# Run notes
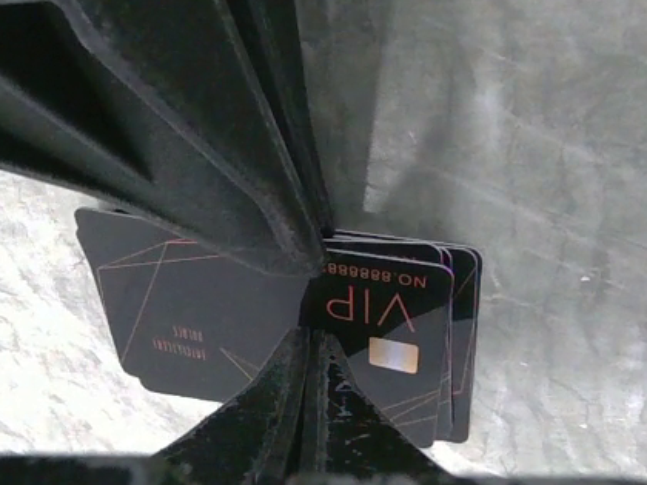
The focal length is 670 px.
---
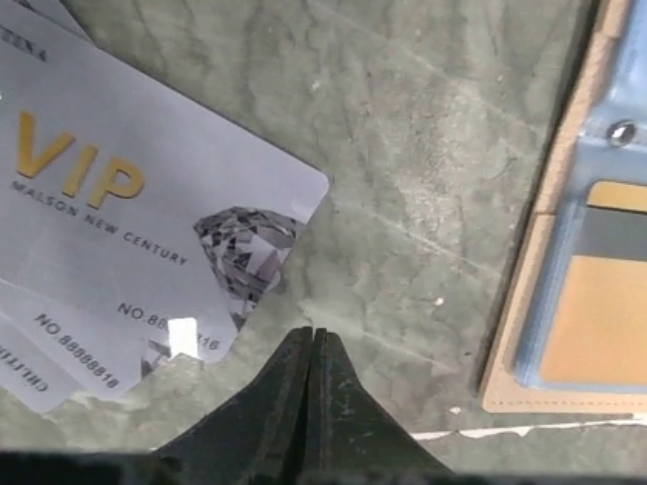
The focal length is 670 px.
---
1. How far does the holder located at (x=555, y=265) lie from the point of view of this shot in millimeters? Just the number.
162
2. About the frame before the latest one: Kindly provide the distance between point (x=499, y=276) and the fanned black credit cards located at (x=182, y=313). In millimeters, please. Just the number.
76
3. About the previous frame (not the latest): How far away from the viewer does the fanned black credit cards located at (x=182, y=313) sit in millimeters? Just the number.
162
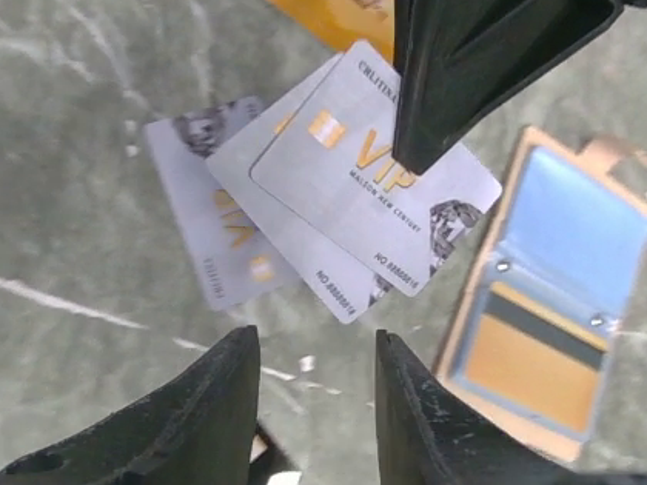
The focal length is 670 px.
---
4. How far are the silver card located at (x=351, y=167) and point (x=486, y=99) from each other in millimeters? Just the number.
49
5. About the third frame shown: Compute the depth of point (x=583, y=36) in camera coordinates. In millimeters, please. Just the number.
202
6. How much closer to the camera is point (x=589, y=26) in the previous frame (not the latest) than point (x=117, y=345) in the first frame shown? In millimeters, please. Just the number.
25
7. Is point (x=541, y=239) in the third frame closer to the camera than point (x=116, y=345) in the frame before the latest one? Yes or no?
No.
